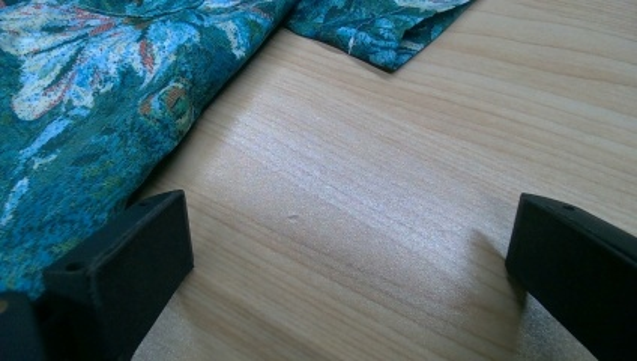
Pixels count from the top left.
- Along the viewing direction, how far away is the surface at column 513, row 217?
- 103 mm.
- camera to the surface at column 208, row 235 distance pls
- 101 mm.
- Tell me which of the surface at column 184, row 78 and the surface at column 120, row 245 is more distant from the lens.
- The surface at column 184, row 78.
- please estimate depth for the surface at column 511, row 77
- 130 mm.
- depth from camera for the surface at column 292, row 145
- 116 mm.
